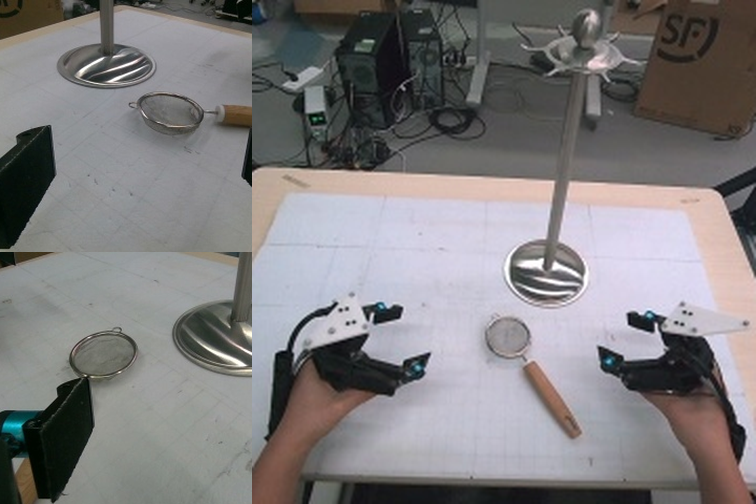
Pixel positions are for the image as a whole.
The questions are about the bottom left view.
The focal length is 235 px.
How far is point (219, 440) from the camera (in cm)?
17.6
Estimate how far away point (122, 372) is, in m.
0.238
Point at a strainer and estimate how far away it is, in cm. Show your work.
Location: (103, 353)
Endpoints: (69, 364), (136, 346)
Apparent size = √((136 − 69)² + (364 − 346)²) = 69 px
Actual size ≈ 7.5 cm
Distance from the camera = focal length × actual size / apparent size = 235 × 7.5 / 69 = 25.5 cm
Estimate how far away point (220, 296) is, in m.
0.336
